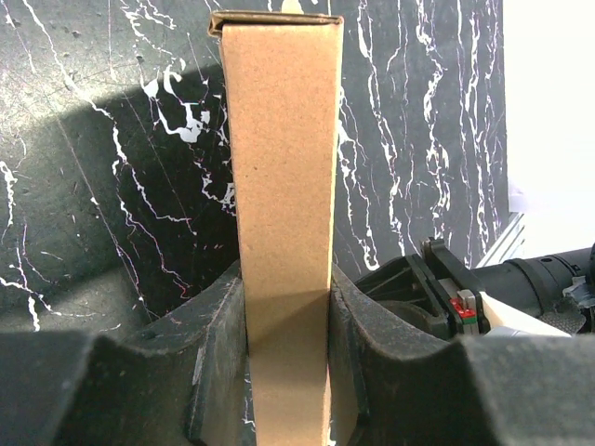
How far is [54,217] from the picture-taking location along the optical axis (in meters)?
0.169

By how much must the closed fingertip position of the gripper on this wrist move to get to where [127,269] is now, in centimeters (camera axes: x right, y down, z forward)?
(-8.6, 0.5, 4.6)

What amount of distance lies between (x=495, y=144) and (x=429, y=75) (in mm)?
233

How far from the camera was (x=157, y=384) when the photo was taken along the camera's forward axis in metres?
0.050

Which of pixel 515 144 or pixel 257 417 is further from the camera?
pixel 515 144

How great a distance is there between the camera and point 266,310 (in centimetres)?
12.5

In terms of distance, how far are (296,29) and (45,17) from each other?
13.3 centimetres

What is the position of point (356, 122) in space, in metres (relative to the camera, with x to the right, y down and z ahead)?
(0.056, -0.089, 0.313)

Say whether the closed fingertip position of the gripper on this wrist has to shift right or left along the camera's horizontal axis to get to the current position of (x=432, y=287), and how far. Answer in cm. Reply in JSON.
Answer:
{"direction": "right", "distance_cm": 8.7}

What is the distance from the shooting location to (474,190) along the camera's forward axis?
512mm

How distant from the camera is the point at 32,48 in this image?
15.6 cm

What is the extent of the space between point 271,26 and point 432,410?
9.1 centimetres

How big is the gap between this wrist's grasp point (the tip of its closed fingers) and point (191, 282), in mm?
95

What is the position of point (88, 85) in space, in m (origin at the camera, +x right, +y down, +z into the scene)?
(-0.096, -0.067, 0.172)

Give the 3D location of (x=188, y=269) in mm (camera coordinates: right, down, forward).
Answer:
(-62, 27, 220)

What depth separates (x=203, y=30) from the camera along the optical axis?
20.8cm

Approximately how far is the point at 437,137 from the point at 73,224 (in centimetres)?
38.0

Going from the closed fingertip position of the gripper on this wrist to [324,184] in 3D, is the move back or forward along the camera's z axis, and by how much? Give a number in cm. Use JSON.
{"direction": "back", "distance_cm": 4.1}

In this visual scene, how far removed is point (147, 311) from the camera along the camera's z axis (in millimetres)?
205

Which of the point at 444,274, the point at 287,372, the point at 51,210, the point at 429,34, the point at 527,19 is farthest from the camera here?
the point at 527,19

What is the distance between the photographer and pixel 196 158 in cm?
21.5

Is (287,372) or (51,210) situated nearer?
(287,372)

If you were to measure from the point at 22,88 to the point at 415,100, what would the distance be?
335mm

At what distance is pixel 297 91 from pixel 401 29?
0.998 ft

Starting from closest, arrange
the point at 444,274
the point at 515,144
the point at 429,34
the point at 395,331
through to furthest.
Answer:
1. the point at 395,331
2. the point at 444,274
3. the point at 429,34
4. the point at 515,144

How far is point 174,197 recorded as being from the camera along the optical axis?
0.209 metres

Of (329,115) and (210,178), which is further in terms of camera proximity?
(210,178)
